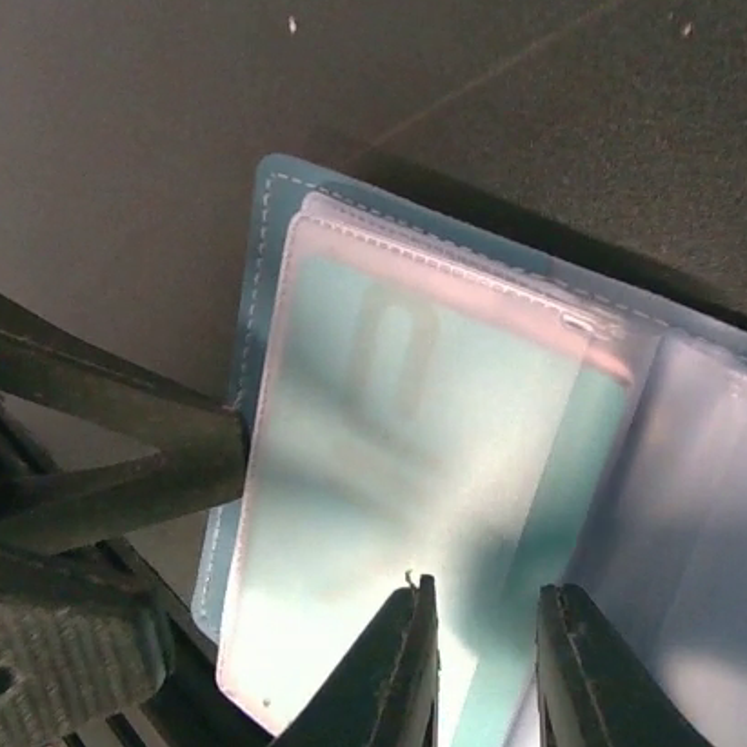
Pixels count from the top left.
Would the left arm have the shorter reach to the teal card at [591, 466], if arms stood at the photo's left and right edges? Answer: no
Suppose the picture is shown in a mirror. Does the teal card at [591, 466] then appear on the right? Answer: no
